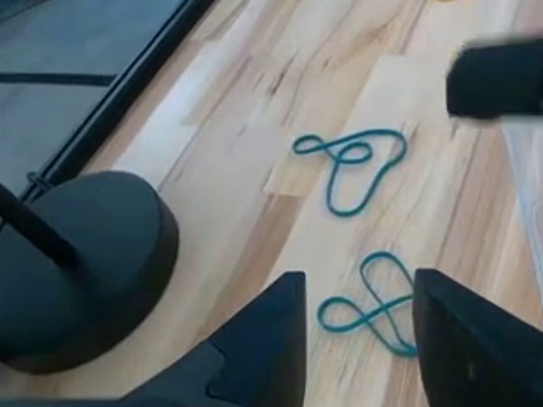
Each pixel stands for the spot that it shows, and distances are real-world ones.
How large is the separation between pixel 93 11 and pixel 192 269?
2.716 meters

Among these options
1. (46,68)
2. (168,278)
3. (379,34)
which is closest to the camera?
(168,278)

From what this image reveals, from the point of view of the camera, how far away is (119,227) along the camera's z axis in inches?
15.53

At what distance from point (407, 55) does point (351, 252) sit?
0.186 m

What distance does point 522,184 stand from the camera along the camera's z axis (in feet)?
1.059

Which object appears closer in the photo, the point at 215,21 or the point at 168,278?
the point at 168,278

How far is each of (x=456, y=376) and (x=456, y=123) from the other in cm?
31.8

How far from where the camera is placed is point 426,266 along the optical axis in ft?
1.029

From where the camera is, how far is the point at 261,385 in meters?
0.063

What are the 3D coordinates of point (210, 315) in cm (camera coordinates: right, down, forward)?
(-3.7, 6.8, 35.0)

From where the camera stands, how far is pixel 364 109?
1.365 feet

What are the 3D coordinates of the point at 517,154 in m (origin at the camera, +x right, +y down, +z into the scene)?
(0.152, -0.030, 0.338)

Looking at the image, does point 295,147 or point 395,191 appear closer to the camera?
point 395,191

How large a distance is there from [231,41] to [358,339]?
34.9cm

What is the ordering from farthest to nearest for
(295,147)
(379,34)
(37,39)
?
1. (37,39)
2. (379,34)
3. (295,147)

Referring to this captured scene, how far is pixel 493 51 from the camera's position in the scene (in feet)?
0.606

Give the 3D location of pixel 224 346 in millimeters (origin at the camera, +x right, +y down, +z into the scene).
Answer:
(-6, 18, 73)

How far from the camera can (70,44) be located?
2.622m

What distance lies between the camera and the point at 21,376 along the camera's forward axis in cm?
37.6

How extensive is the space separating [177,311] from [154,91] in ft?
0.835

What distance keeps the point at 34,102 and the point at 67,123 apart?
0.313 metres

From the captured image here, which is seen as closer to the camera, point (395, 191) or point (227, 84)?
point (395, 191)

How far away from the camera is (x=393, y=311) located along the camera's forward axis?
0.305 metres
